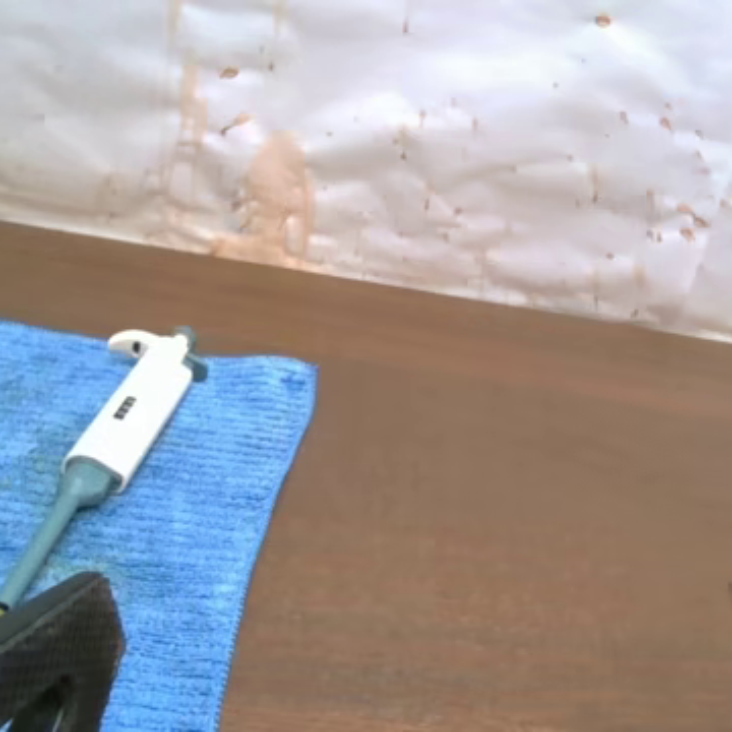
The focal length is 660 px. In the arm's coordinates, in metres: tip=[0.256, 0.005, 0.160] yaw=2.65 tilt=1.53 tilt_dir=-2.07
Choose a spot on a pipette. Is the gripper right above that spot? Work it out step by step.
Pipette: pixel (127, 423)
Spot straight below the gripper: below the image
Offset right in the image: about -0.143 m
Offset up in the image: about 0.206 m
Image right, in the arm's axes = (cos(yaw), sin(yaw)) = (cos(2.65), sin(2.65)) = (-0.882, 0.472)
Image up, in the arm's axes = (-sin(yaw), cos(yaw)) = (-0.472, -0.882)
Move = offset right * image right + offset up * image up = -0.143 * (-0.882, 0.472) + 0.206 * (-0.472, -0.882) = (0.029, -0.249) m
Goal = tip + move = (0.256, 0.005) + (0.029, -0.249) = (0.285, -0.244) m
Distance to move = sqrt(0.029^2 + (-0.249)^2) = 0.251 m
Lined up (within 0.02 m)? 0.251 >= 0.02, so no
